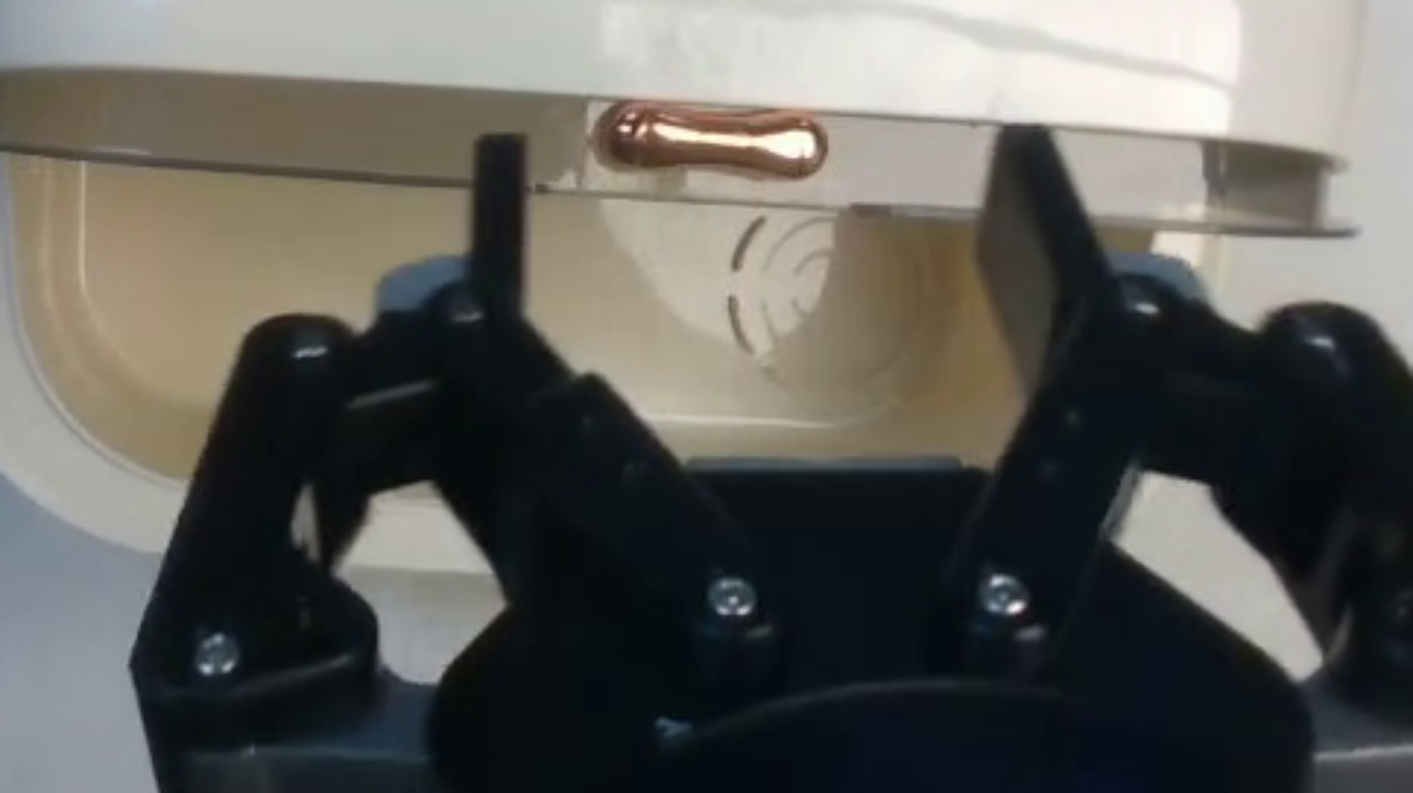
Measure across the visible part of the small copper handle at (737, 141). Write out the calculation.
Actual span ≈ 4.8 cm
Edges: (594, 135), (825, 146)
Span in pixels = √((825 − 594)² + (146 − 135)²) = 231 px
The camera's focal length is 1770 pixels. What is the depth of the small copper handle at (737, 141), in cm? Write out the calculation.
Depth = focal length × actual span ÷ span in pixels = 1770 × 4.8 ÷ 231 = 36.8 cm
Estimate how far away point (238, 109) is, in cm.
35.9
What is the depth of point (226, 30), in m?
0.34
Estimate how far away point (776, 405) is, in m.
0.62
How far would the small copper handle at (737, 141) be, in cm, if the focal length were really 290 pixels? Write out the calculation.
Depth = focal length × actual span ÷ span in pixels = 290 × 4.8 ÷ 231 = 6.0 cm
